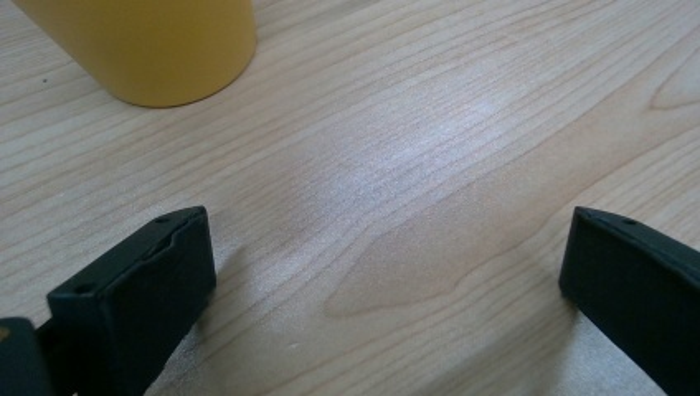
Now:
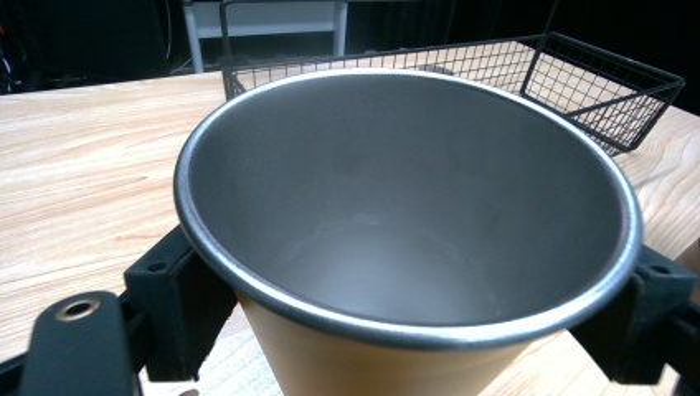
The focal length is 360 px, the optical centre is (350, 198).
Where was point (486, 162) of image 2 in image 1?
out of view
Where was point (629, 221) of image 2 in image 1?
out of view
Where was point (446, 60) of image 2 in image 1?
out of view
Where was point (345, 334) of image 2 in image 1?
moved
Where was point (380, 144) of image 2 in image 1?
out of view
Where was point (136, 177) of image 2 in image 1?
out of view
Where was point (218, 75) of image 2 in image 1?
out of view
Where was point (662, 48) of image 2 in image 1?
out of view
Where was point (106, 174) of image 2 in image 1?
out of view
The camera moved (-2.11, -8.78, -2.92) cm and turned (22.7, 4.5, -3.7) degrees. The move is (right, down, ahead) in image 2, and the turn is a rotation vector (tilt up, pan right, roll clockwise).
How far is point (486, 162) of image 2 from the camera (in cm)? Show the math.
Same point in image 1: out of view, so can't triangulate
Depth ≈ 9.0 cm
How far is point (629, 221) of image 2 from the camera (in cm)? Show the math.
Same point in image 1: out of view, so can't triangulate
Depth ≈ 5.5 cm
